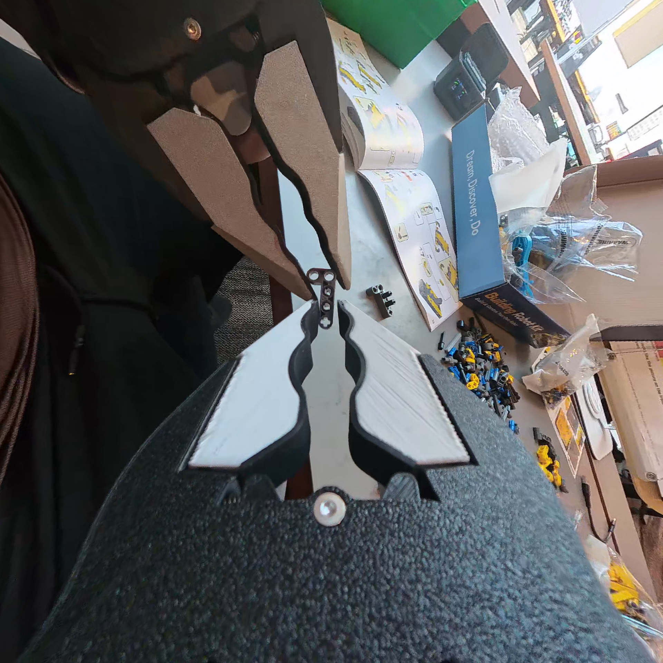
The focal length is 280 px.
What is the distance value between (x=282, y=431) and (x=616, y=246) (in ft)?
1.912

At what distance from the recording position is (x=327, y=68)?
111 millimetres

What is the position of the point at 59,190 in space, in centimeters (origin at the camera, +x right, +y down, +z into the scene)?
(-20.7, -10.7, 21.2)

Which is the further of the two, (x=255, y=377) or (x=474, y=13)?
(x=474, y=13)

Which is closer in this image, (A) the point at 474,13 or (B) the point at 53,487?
(B) the point at 53,487

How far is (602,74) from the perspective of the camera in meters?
3.200

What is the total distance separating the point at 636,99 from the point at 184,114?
5.441m

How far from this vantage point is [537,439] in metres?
0.389

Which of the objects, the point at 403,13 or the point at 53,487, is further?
the point at 403,13

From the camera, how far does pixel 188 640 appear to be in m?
0.038

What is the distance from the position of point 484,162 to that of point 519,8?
18.541 ft

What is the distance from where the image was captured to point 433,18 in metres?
0.344

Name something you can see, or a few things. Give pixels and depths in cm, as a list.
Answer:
- open instruction booklet [412,215]: 31.3 cm
- grey table [373,233]: 27.8 cm
- blue box [473,215]: 36.6 cm

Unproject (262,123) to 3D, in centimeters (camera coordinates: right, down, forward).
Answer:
(-2.8, -8.5, 11.4)

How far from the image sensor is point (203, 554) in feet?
0.150

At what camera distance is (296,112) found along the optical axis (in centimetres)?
11.4

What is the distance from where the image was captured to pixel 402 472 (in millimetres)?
65

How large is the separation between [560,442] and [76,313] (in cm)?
62.5
